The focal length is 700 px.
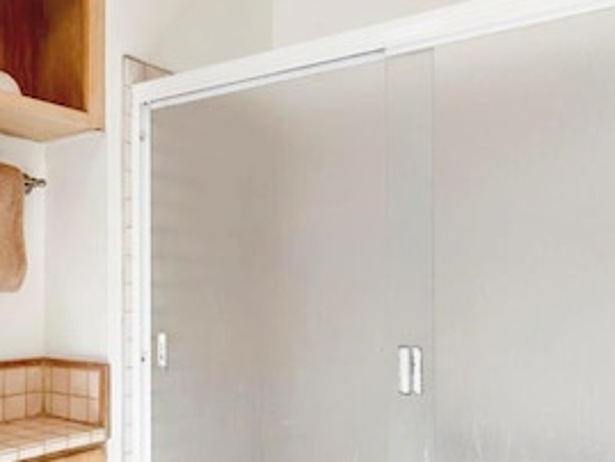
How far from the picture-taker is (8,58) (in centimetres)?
187

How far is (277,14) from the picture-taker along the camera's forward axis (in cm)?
254

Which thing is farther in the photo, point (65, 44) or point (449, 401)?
point (65, 44)

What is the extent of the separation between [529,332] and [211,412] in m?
0.78

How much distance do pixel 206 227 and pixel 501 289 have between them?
2.39ft

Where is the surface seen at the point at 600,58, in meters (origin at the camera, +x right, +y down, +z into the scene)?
(0.49, -0.29, 1.37)

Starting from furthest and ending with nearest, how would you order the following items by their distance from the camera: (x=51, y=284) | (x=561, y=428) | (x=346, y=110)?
1. (x=51, y=284)
2. (x=346, y=110)
3. (x=561, y=428)

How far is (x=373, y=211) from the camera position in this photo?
5.06ft

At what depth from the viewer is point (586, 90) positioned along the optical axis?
1.37 m

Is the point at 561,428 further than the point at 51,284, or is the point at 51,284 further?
the point at 51,284

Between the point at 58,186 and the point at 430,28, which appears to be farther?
the point at 58,186

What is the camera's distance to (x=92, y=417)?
1.74 meters

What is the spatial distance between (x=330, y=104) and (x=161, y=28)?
70 cm

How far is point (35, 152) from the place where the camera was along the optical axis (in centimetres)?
191

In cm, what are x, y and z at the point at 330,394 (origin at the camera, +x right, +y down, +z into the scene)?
(4, 36, 155)

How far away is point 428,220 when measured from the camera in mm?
1478

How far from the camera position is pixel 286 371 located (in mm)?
1616

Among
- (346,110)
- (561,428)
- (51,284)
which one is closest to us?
(561,428)

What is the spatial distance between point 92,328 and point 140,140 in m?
0.53

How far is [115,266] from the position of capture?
5.89 ft

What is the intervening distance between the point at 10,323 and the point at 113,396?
1.17 feet

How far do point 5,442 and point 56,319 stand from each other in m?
0.44

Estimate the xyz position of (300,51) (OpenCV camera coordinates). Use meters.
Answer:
(-0.03, -0.40, 1.65)
